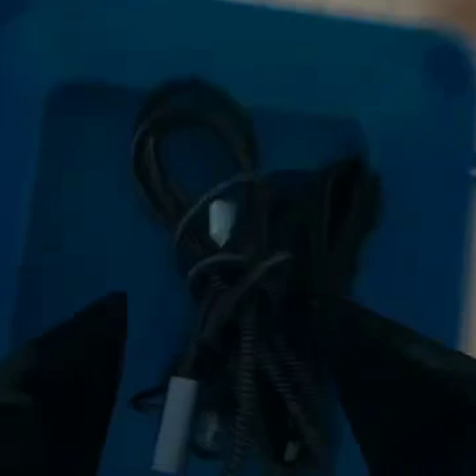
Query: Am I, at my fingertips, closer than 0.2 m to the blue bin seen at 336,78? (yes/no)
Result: yes
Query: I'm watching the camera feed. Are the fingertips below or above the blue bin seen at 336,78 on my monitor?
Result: below
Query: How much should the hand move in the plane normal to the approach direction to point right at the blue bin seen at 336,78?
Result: right by 0.053 m / up by 0.059 m
